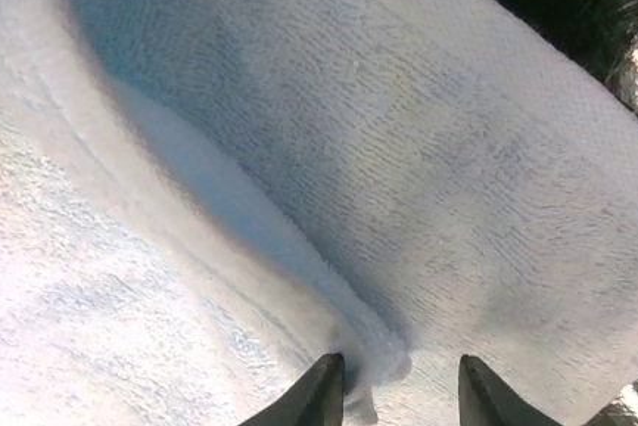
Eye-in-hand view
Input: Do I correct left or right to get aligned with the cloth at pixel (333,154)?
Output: Left
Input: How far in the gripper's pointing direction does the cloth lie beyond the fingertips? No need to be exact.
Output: 3 centimeters
